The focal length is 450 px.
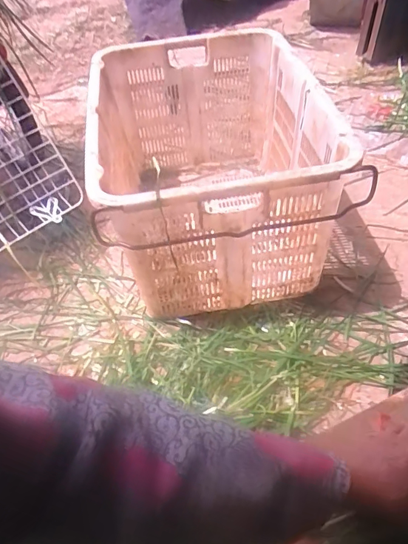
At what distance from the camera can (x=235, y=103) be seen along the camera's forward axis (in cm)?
153.5

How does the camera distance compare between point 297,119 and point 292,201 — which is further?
point 297,119

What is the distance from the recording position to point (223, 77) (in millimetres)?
1368

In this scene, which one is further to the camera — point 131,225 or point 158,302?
point 158,302

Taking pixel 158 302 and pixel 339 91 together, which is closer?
pixel 158 302

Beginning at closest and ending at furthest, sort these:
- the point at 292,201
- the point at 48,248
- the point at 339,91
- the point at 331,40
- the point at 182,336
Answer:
1. the point at 292,201
2. the point at 182,336
3. the point at 48,248
4. the point at 339,91
5. the point at 331,40

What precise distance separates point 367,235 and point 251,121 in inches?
20.98

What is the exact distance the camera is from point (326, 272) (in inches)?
44.58

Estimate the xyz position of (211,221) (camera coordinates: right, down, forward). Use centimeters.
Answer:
(1.4, -9.0, 83.0)

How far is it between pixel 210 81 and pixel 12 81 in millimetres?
582

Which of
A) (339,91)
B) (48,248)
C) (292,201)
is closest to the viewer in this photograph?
(292,201)

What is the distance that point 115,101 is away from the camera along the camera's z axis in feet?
4.27

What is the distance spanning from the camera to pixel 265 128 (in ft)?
4.60

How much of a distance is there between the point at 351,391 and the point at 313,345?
128 millimetres

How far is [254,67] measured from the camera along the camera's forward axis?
4.430 feet

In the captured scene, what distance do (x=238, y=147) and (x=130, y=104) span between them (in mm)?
400

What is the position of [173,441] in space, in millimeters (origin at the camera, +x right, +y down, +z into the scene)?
(-23, 131, 340)

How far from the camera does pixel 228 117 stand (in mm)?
1610

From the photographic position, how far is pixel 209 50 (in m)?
1.27

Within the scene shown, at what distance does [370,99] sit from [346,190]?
1.970ft

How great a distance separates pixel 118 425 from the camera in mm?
331

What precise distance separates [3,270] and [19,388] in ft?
3.32

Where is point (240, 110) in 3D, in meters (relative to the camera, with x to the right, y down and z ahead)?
(0.120, -0.527, 1.521)
